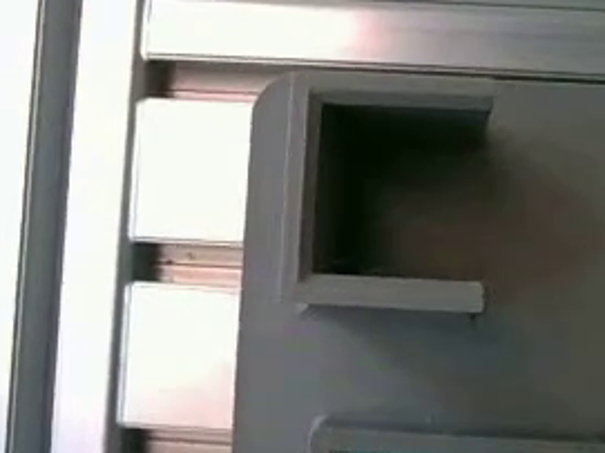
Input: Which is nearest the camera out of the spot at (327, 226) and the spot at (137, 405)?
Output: the spot at (327, 226)
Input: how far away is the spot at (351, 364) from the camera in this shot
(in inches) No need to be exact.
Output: 7 inches
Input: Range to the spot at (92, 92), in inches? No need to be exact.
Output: 8 inches
